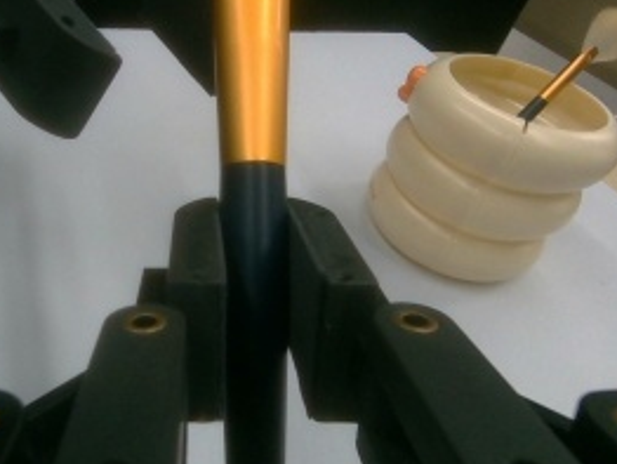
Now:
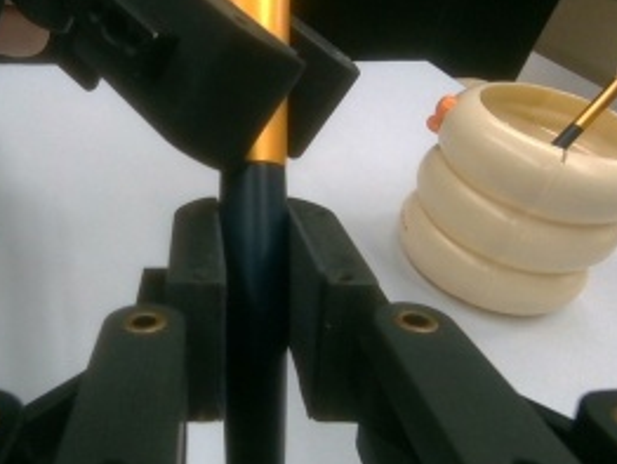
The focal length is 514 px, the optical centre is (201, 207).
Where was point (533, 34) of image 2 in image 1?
[516, 8]
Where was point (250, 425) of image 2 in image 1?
on the gripper
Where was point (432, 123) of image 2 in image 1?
[402, 93]
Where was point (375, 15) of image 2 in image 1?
out of view
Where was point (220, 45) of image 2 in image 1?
moved
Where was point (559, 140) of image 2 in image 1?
[524, 112]
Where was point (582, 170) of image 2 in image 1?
[543, 141]
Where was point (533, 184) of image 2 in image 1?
[495, 155]
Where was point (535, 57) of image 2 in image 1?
[515, 33]
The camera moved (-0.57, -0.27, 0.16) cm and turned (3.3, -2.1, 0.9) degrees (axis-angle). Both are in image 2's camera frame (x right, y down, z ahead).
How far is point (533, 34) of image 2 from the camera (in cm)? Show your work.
Same point in image 1: (516, 8)
Lens distortion: small
Corrected for the turn = (516, 8) rotated by (-3.3, 2.1, -0.9) degrees = (533, 32)
Disparity in y = 32 − 34 = -2 px, too small to triangulate
Estimated depth ≈ 119.3 cm
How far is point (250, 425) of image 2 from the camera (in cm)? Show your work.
Same point in image 1: it moves with the camera, so can't triangulate
Estimated depth ≈ 9.1 cm
